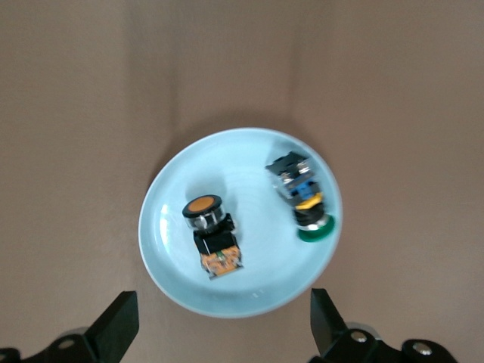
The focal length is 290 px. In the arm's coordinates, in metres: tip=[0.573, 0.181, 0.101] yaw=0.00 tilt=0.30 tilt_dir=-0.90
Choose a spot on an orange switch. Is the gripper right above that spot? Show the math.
Orange switch: at (210, 231)
Where the gripper would land: (212, 229)
Error right in the image ≈ -0.002 m
Error up in the image ≈ -0.003 m
Image right, in the arm's axes = (cos(yaw), sin(yaw)) = (cos(0.00), sin(0.00)) = (1.000, 0.000)
Image up, in the arm's axes = (-sin(yaw), cos(yaw)) = (0.000, 1.000)
Move = error right * image right + error up * image up = -0.002 * (1.000, 0.000) + (-0.003) * (0.000, 1.000) = (-0.002, -0.003) m
New position = tip + move = (0.573, 0.181) + (-0.002, -0.003) = (0.571, 0.178) m
Length of the move = sqrt((-0.002)^2 + (-0.003)^2) = 0.004 m
Lined up (within 0.02 m)? 0.004 < 0.02, so yes
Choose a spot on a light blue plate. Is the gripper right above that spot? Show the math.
Light blue plate: at (257, 261)
Where the gripper would land: (212, 229)
Error right in the image ≈ 0.045 m
Error up in the image ≈ -0.058 m
Image right, in the arm's axes = (cos(yaw), sin(yaw)) = (cos(0.00), sin(0.00)) = (1.000, 0.000)
Image up, in the arm's axes = (-sin(yaw), cos(yaw)) = (0.000, 1.000)
Move = error right * image right + error up * image up = 0.045 * (1.000, 0.000) + (-0.058) * (0.000, 1.000) = (0.045, -0.058) m
New position = tip + move = (0.573, 0.181) + (0.045, -0.058) = (0.618, 0.123) m
Length of the move = sqrt(0.045^2 + (-0.058)^2) = 0.073 m
Lined up (within 0.02 m)? 0.073 >= 0.02, so no
